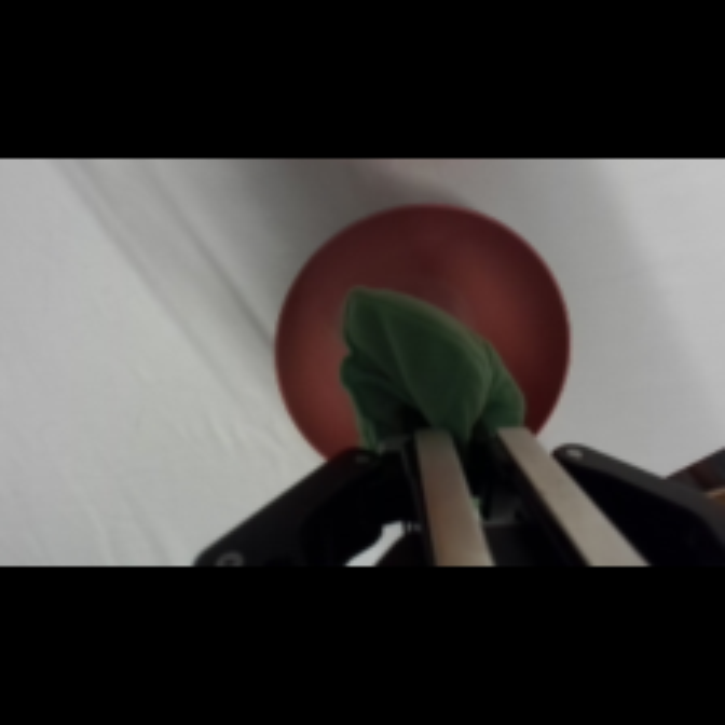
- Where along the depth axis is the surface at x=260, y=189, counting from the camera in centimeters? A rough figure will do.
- 26 cm
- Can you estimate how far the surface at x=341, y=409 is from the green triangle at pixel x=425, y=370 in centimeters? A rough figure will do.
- 14 cm
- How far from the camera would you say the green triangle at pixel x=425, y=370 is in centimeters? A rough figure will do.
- 12 cm
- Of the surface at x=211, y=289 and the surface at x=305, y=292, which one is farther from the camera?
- the surface at x=211, y=289
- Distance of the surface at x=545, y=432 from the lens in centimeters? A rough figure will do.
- 30 cm
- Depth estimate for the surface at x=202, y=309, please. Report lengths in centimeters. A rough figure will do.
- 28 cm
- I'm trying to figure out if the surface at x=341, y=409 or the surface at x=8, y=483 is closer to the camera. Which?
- the surface at x=341, y=409
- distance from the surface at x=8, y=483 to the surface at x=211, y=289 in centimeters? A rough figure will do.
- 24 cm
